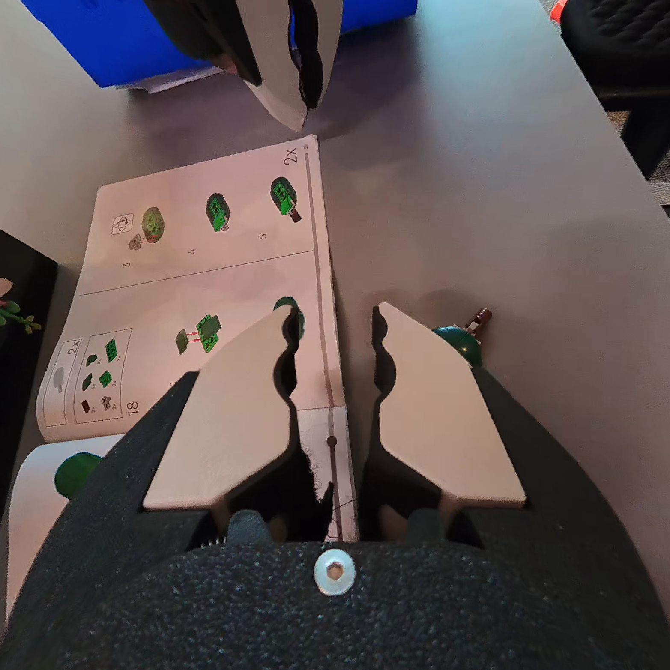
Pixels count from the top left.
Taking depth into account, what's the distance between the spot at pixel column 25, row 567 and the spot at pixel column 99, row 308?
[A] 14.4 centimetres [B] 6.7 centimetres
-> [A] 14.4 centimetres
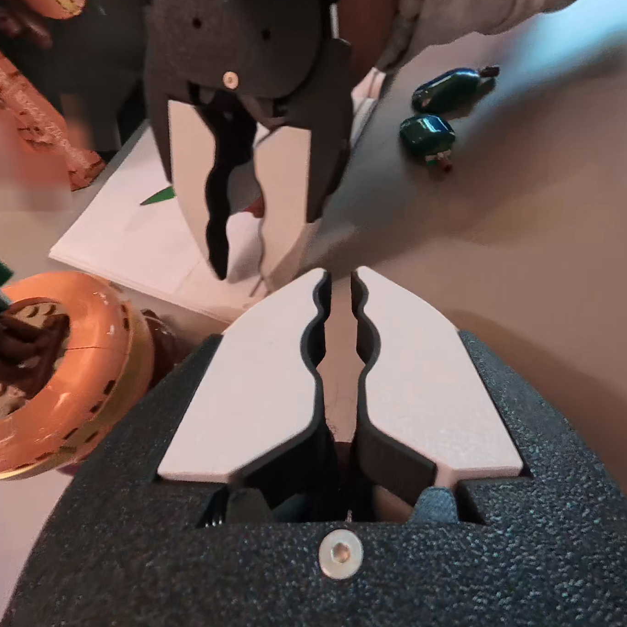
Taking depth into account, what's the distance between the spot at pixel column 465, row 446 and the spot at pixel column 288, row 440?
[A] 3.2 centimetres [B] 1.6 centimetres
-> [A] 3.2 centimetres
